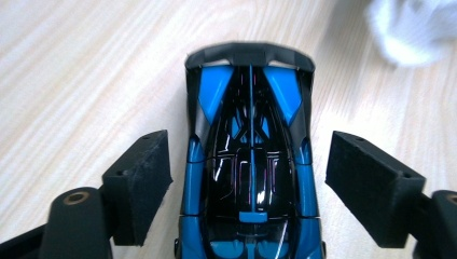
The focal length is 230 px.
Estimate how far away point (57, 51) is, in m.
0.163
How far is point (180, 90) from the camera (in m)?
0.155
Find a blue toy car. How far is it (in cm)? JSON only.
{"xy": [249, 218], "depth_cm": 9.9}
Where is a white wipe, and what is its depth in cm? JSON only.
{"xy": [412, 24], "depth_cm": 15.8}
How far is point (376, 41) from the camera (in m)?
0.171
